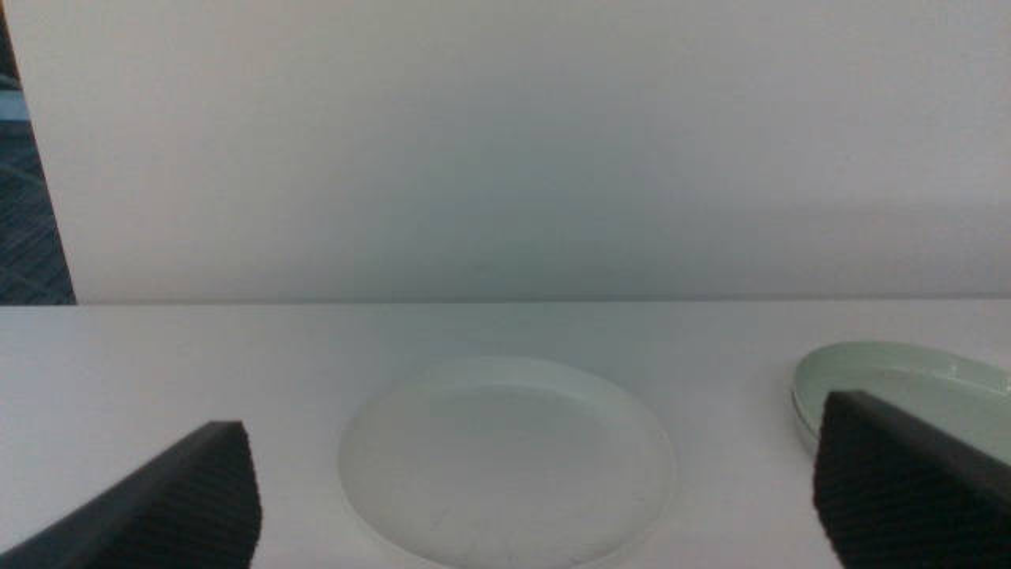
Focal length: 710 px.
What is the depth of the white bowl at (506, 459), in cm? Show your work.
True span: about 18.6 cm
Edges: (338, 463), (673, 463)
Apparent span = 673 - 338 = 335 px
Depth = focal length * true span / apparent span = 710 * 18.6 / 335 = 39.4 cm
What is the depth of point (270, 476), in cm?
39.2
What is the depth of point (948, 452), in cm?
9.2
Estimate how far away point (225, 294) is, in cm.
63.6
